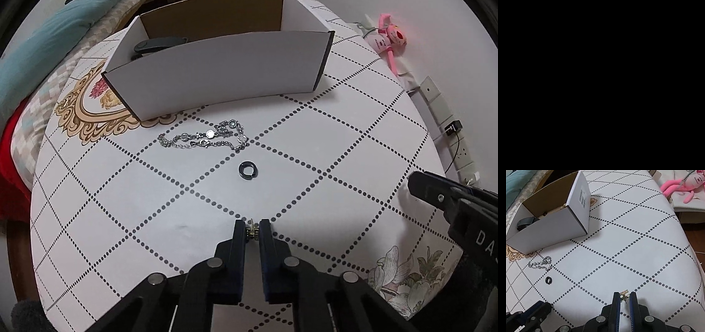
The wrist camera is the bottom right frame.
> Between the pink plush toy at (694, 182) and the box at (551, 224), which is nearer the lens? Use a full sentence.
In the depth comparison of the box at (551, 224) and the pink plush toy at (694, 182), the closer one is the box.
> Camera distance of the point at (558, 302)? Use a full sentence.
From the look of it, the point at (558, 302) is 16.7cm from the camera.
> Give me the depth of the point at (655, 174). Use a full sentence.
The estimated depth of the point at (655, 174) from the camera is 36.4cm.
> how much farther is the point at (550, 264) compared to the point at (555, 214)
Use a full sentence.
In this image, the point at (550, 264) is behind the point at (555, 214) by roughly 4.9cm.
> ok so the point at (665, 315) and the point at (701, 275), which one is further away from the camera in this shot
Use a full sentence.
Of the point at (665, 315) and the point at (701, 275), the one with the larger depth is the point at (701, 275).
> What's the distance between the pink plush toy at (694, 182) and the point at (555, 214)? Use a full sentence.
The distance from the pink plush toy at (694, 182) to the point at (555, 214) is 71.5cm.
